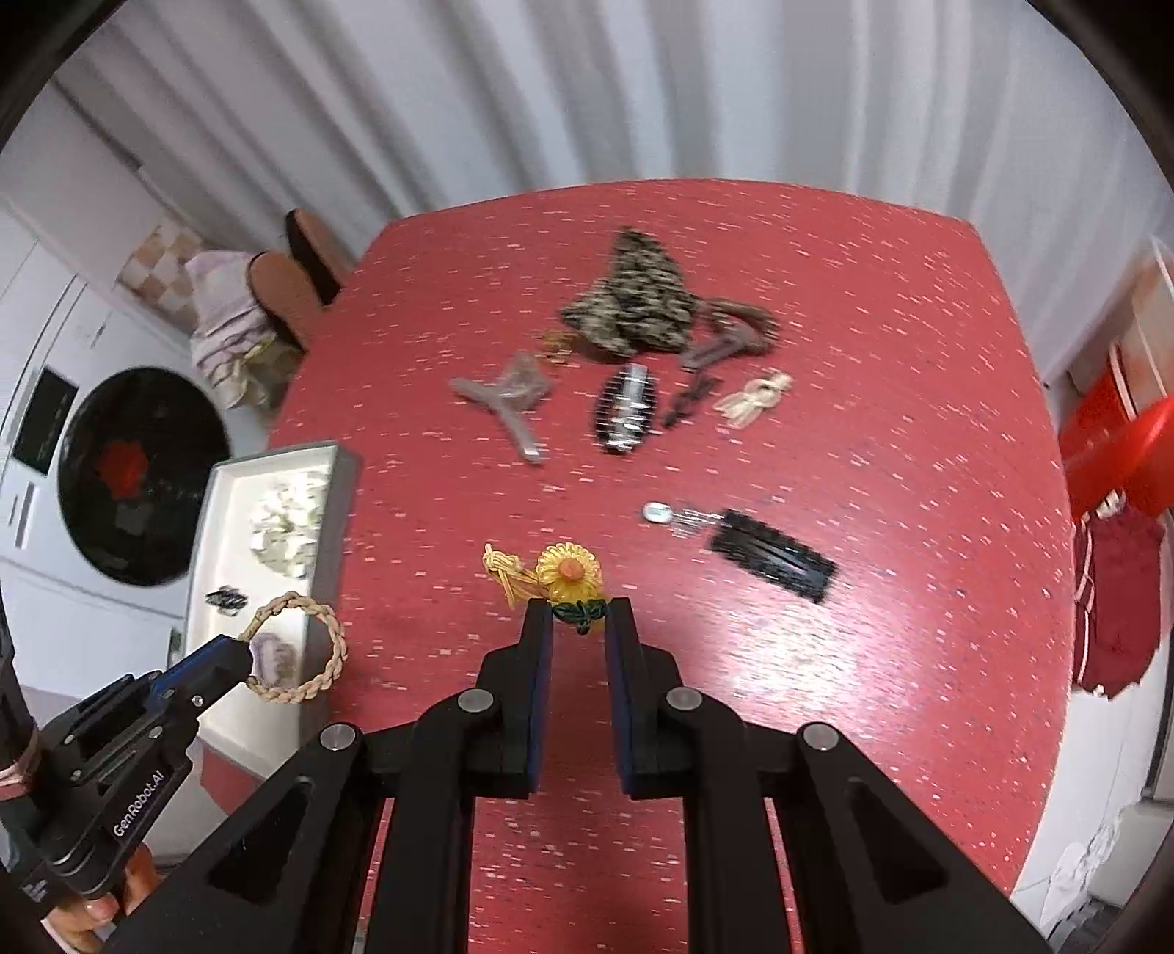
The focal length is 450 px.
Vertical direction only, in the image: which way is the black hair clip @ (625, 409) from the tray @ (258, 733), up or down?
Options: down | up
up
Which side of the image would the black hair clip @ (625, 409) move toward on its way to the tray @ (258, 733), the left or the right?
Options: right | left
left
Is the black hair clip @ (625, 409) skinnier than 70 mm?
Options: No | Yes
Yes
